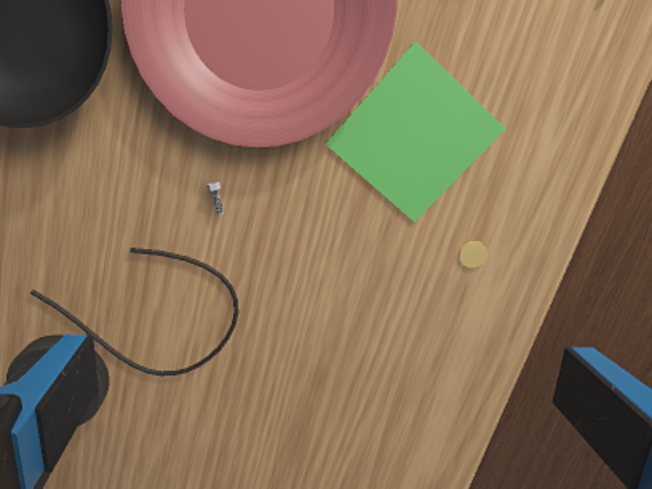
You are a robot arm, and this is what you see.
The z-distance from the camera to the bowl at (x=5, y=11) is 31.3cm.
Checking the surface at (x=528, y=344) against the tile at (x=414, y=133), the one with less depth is the tile at (x=414, y=133).
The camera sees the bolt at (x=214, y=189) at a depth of 37.0cm.
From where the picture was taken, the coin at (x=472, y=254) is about 42.3cm away.
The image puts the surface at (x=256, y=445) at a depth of 46.4cm.
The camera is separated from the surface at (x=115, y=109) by 34.9cm.
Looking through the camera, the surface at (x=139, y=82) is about 34.5cm away.
